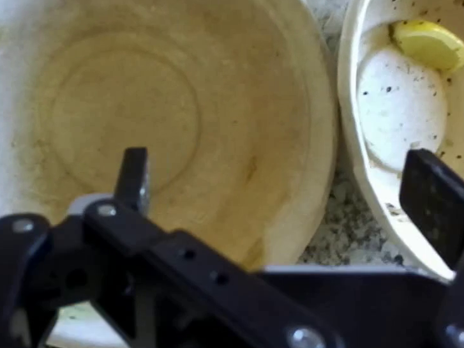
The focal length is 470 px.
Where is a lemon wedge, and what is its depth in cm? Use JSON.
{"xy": [424, 39], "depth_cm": 29.6}
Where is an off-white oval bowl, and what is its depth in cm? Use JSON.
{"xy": [114, 35], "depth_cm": 26.5}
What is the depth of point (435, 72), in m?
0.32
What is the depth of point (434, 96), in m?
0.32
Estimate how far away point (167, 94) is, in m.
0.27
